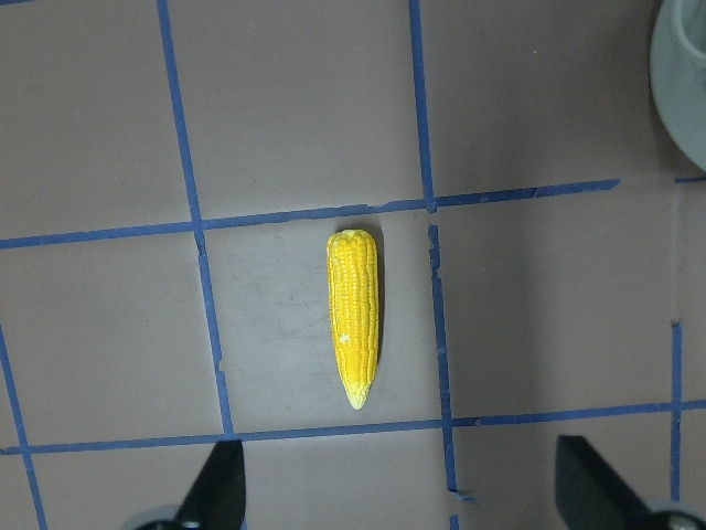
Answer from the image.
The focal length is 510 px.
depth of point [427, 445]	0.56 m.
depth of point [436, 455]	0.56 m.
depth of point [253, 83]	0.50 m.
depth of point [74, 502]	0.59 m.
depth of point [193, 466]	0.58 m.
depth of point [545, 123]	0.49 m.
